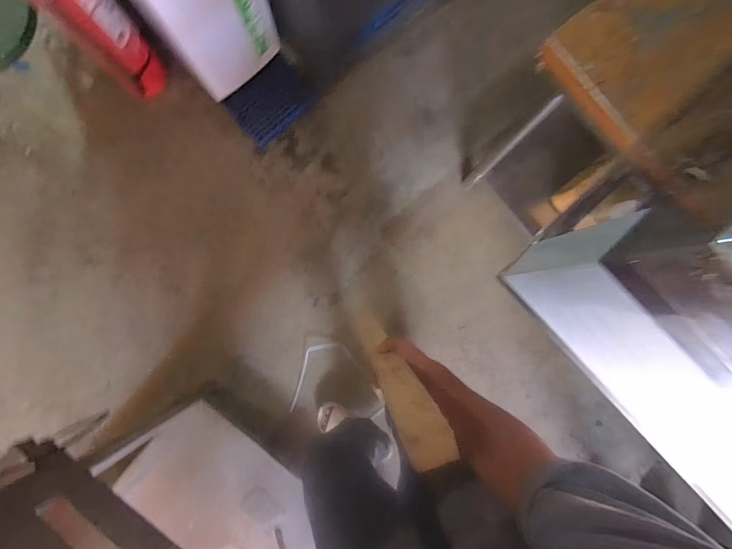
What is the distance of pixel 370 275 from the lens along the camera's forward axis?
4.478 feet

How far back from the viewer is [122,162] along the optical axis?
4.602 ft

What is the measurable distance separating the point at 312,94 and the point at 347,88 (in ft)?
0.484

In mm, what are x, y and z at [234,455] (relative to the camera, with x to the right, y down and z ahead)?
(-456, 626, 1200)

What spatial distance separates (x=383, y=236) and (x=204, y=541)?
1.230 meters

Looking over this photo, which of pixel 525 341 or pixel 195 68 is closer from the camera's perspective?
pixel 195 68

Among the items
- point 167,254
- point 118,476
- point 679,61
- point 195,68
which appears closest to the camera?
point 679,61

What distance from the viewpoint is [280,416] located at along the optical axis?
1268 millimetres

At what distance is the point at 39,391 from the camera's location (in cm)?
133.5

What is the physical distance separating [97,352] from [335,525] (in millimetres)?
1324

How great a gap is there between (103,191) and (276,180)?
700 mm

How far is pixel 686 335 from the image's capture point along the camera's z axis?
0.304 m

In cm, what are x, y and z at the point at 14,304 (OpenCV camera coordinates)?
(-129.5, 11.1, 127.4)

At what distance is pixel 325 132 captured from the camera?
1.398m

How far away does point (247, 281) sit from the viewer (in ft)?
4.373

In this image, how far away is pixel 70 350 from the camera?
1.391 meters

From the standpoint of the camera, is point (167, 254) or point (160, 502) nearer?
point (160, 502)

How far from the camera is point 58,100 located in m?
1.374

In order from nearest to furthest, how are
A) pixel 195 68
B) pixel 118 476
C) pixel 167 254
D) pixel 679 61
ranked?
pixel 679 61, pixel 118 476, pixel 195 68, pixel 167 254

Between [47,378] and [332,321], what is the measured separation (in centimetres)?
113.2

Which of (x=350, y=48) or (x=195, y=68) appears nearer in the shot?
(x=195, y=68)

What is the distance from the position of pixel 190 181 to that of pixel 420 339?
1087 millimetres

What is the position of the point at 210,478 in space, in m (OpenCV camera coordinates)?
(-0.530, 0.696, 1.183)
